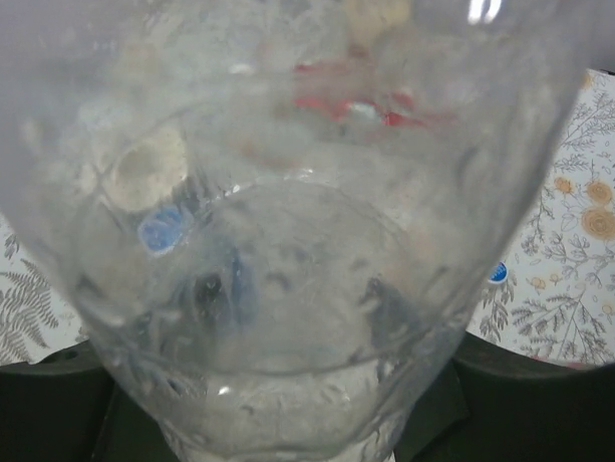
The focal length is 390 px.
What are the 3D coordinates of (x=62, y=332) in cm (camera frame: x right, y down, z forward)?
(-24.8, 10.3, 38.6)

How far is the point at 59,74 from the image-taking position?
0.60 m

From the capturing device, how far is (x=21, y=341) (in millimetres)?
382

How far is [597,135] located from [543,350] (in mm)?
284

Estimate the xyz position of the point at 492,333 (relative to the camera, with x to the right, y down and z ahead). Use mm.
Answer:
(181, 101, 385)

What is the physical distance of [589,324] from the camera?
1.276 ft

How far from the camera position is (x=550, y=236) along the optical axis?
1.408 ft

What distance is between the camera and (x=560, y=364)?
0.37 metres

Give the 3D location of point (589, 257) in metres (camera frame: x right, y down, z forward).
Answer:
(0.298, 0.028, 0.419)

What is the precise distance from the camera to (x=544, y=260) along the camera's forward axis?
0.42m

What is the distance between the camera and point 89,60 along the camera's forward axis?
0.61 metres

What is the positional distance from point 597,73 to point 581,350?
14.65 inches

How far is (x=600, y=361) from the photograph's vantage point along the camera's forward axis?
37.4 cm

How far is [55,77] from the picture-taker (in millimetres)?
601

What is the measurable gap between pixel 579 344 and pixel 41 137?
2.423ft
